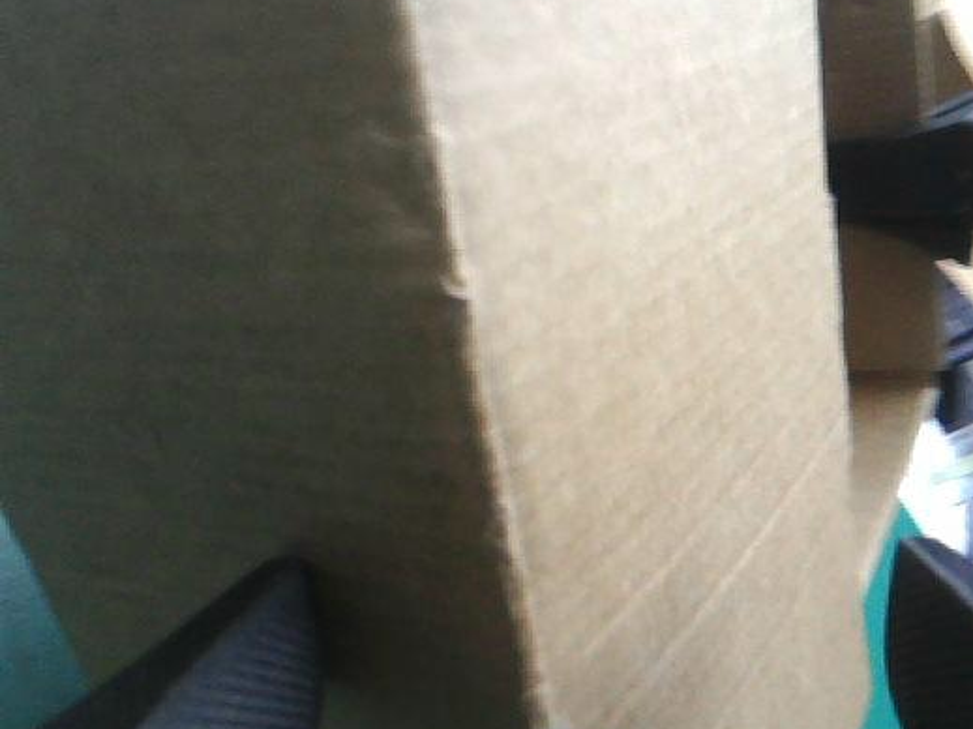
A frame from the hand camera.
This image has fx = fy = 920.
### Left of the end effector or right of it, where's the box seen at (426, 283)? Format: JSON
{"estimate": "left"}

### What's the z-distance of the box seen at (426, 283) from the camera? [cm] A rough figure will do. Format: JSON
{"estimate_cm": 10}

